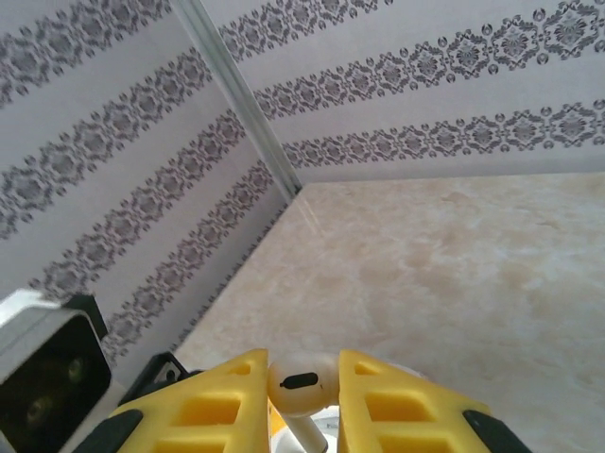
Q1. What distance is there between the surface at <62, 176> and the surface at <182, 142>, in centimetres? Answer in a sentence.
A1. From the surface at <62, 176> to the surface at <182, 142> it is 22.2 cm.

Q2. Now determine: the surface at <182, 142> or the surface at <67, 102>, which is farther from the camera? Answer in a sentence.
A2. Of the surface at <182, 142> and the surface at <67, 102>, the one farther from the camera is the surface at <182, 142>.

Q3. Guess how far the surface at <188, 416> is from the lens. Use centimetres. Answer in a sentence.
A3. From the viewpoint of this photo, the surface at <188, 416> is 6.9 cm away.

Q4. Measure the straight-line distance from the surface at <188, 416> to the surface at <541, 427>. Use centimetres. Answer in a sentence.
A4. Going straight from the surface at <188, 416> to the surface at <541, 427> covers 39.6 cm.

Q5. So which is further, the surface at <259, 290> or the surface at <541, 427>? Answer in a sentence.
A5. Looking at the surface at <259, 290> and the surface at <541, 427>, the one further back is the surface at <259, 290>.

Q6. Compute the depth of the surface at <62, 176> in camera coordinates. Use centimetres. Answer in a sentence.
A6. The depth at the surface at <62, 176> is 56.9 cm.

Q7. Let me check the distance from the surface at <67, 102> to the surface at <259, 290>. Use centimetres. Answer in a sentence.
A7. The distance from the surface at <67, 102> to the surface at <259, 290> is 43.3 cm.

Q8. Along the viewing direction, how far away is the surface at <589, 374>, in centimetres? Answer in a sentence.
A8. Seen from the camera, the surface at <589, 374> lies at a depth of 35.7 cm.

